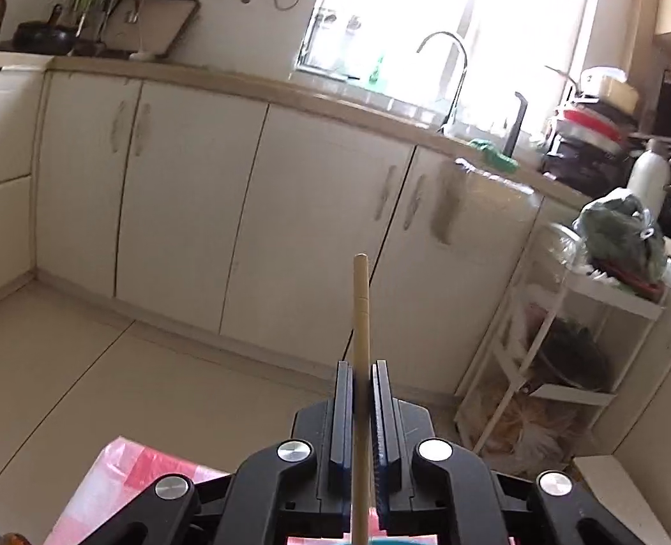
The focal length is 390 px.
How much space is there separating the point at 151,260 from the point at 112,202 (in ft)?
0.685

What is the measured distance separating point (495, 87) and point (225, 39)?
3.550 ft

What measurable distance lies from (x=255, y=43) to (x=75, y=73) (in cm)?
69.7

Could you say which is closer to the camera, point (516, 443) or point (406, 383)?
point (516, 443)

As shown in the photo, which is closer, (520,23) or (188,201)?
(188,201)

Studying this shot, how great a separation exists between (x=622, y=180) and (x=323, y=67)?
120.2 centimetres

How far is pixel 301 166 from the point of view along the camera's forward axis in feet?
3.074

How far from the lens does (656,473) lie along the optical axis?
0.612m

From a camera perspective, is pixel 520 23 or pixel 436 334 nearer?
pixel 436 334

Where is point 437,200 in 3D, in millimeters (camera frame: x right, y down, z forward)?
(252, -180, 940)

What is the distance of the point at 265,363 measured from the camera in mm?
1166

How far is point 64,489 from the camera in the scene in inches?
22.49

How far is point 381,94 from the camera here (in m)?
1.370

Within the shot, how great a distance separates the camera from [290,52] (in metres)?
1.310

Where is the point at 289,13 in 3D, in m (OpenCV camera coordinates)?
(-0.186, -0.981, 1.253)

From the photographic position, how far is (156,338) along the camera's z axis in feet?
3.670

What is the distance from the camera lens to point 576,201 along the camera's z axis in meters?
0.903

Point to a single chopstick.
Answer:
(359, 370)
